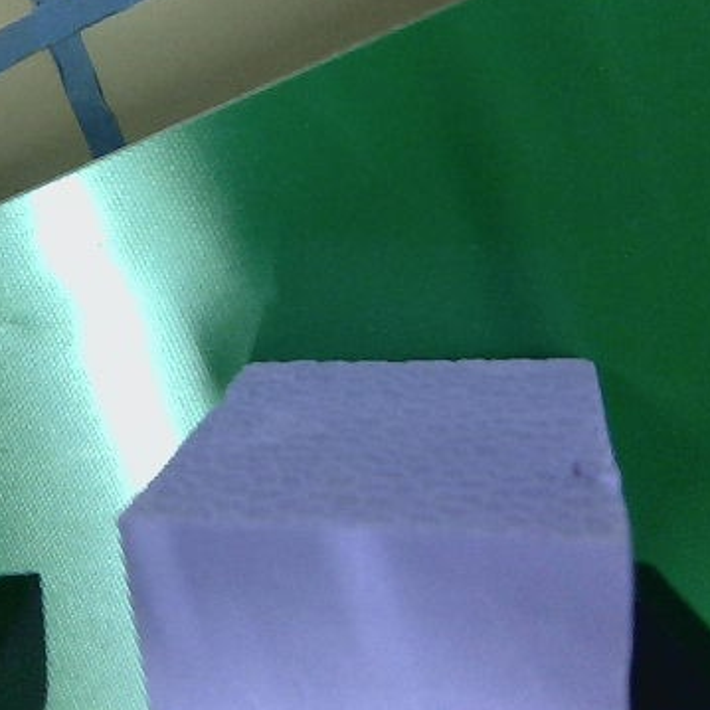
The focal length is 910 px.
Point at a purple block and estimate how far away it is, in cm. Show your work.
Location: (378, 544)
Edges: (125, 545), (629, 545)
Apparent size = 629 - 125 = 504 px
Actual size ≈ 6.4 cm
Distance from the camera = focal length × actual size / apparent size = 910 × 6.4 / 504 = 11.6 cm
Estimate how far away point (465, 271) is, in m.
0.16
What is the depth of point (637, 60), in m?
0.14
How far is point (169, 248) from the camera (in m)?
0.17
